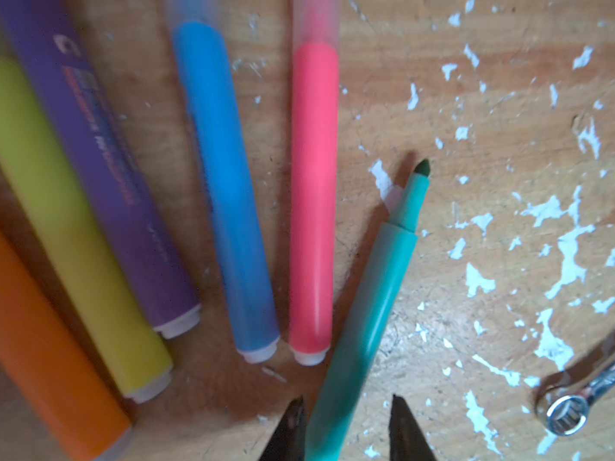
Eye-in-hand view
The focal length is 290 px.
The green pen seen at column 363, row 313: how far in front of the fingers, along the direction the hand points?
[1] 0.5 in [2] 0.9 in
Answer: [2] 0.9 in
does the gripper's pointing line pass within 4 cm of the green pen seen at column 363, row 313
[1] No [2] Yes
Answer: [2] Yes
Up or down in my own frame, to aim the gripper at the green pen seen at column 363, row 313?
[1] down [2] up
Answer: [2] up
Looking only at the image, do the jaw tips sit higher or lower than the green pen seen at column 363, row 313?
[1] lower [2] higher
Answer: [1] lower
